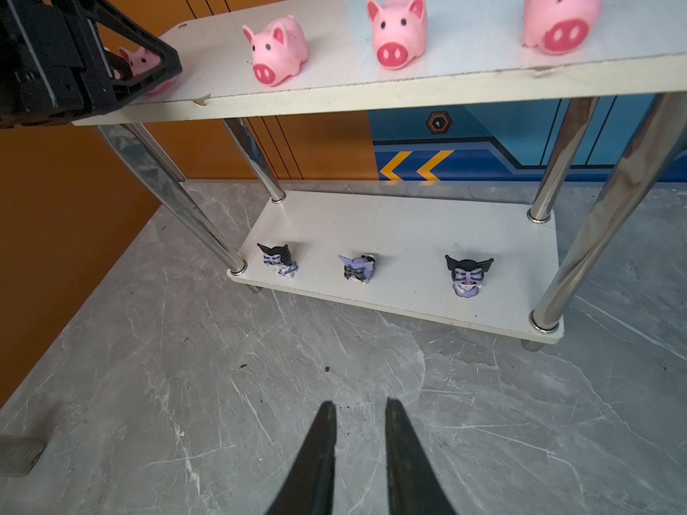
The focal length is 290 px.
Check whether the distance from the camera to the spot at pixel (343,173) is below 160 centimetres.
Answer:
Yes
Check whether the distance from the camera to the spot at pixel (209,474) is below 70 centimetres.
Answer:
Yes
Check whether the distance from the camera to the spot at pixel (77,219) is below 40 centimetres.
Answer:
No
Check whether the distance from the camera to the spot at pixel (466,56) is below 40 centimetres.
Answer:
Yes
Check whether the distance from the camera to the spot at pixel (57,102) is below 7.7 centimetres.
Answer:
No
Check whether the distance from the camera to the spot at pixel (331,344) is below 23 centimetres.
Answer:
No
